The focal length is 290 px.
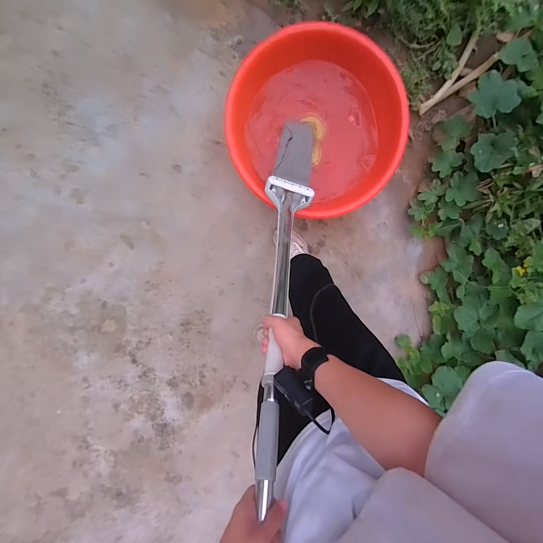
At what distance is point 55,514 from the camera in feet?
4.590

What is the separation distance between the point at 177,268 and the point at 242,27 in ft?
3.281

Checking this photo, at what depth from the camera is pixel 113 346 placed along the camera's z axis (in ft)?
4.226

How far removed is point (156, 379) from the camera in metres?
1.311

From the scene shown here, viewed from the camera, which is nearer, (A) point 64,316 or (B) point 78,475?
(A) point 64,316

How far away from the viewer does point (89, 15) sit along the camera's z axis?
43.44 inches

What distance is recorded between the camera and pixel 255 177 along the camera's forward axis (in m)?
1.076

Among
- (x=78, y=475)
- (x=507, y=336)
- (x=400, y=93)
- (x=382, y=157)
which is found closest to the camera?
(x=400, y=93)

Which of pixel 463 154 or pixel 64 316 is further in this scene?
pixel 64 316

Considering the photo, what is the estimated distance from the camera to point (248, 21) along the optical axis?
1.138 metres

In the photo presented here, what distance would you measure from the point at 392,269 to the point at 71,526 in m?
1.987

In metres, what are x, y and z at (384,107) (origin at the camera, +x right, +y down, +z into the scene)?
(0.409, -0.590, 1.039)

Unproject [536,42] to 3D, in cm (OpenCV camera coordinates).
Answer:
(93.1, -80.6, 101.2)

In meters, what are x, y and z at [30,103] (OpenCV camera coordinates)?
(-0.926, -0.646, 1.108)

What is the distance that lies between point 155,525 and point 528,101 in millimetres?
2425

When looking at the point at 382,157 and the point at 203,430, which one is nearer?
the point at 382,157

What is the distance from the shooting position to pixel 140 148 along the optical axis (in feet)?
3.837

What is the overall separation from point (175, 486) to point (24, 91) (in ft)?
5.951

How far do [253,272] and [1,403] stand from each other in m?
1.280

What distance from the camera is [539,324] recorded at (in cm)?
103.2

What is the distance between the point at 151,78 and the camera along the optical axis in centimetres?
112.0

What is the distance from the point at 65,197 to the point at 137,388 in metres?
0.878

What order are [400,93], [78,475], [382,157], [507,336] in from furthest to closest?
[78,475] → [507,336] → [382,157] → [400,93]
